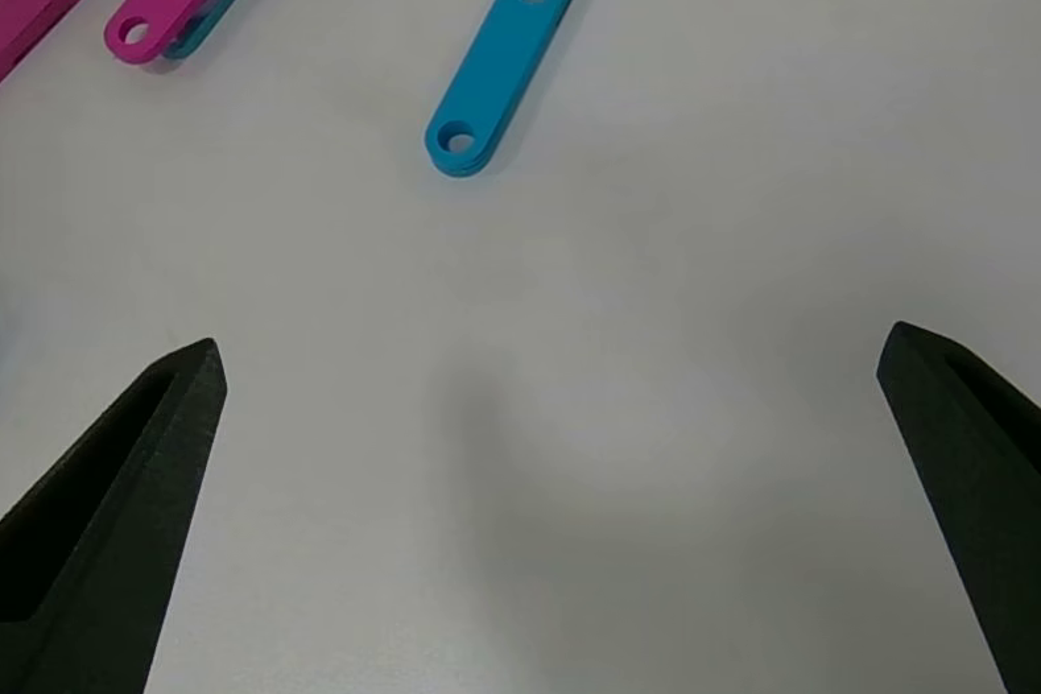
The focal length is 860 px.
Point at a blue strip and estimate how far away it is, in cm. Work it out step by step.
Location: (517, 28)
Edge pixels: (486, 17), (545, 49)
Span in the image = √((545 − 486)² + (49 − 17)²) = 67 px
True span ≈ 1.9 cm
Distance = focal length × true span ÷ span in the image = 860 × 1.9 ÷ 67 = 24.4 cm
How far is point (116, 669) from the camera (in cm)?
8.8
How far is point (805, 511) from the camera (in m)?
0.20
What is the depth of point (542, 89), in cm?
23.8
